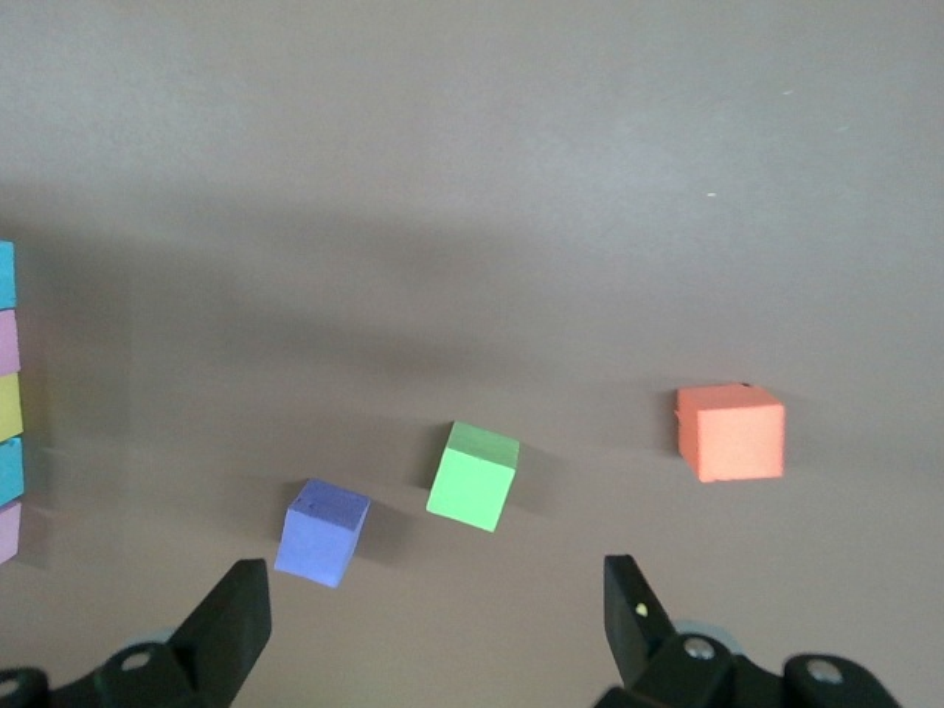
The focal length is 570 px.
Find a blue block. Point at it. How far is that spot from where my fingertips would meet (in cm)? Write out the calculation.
Where the fingertips would meet: pixel (437, 564), depth ≈ 16.4 cm
Blue block: pixel (326, 516), depth ≈ 48.3 cm
Forward = object depth − fingertip depth = 48.3 − 16.4 = 31.9 cm
Right of the fingertips ≈ -11.5 cm
Down from the fingertips ≈ 7.7 cm
Distance = √(forward² + right² + down²) = √(31.9² + (-11.5)² + 7.7²) = 34.8 cm
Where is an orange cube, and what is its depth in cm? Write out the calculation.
Pixel: (732, 424)
Edges: (728, 385), (734, 478)
Size in the image = √((734 − 728)² + (478 − 385)²) = 93 px
Actual size ≈ 7.5 cm
Depth = focal length × actual size / size in the image = 570 × 7.5 / 93 = 46.0 cm
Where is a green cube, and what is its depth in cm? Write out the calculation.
Pixel: (480, 457)
Edges: (460, 520), (489, 432)
Size in the image = √((489 − 460)² + (520 − 432)²) = 93 px
Actual size ≈ 7.8 cm
Depth = focal length × actual size / size in the image = 570 × 7.8 / 93 = 47.8 cm
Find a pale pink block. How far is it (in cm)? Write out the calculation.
Pixel: (8, 316)
Edges: (10, 310), (10, 373)
Size in the image = 373 − 310 = 63 px
Actual size ≈ 5.9 cm
Depth = focal length × actual size / size in the image = 570 × 5.9 / 63 = 53.4 cm
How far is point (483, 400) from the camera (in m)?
0.50
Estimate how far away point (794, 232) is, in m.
0.44
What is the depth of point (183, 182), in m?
0.47
